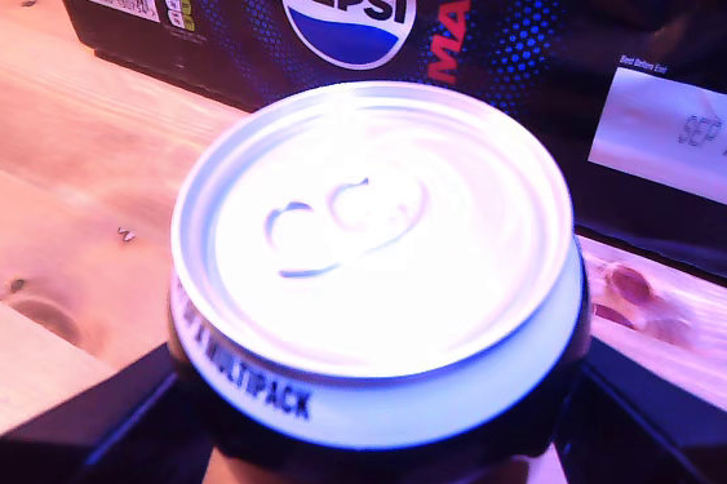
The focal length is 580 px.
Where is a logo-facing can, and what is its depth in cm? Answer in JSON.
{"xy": [381, 312], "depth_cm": 7.0}
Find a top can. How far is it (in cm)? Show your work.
Location: (372, 229)
Endpoints: (172, 230), (571, 230)
Size in pixels = 571 - 172 = 399 px
Actual size ≈ 5.3 cm
Depth = focal length * actual size / size in pixels = 580 * 5.3 / 399 = 7.7 cm
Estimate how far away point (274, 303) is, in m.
0.072
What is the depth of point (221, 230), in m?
0.082
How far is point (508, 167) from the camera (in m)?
0.087
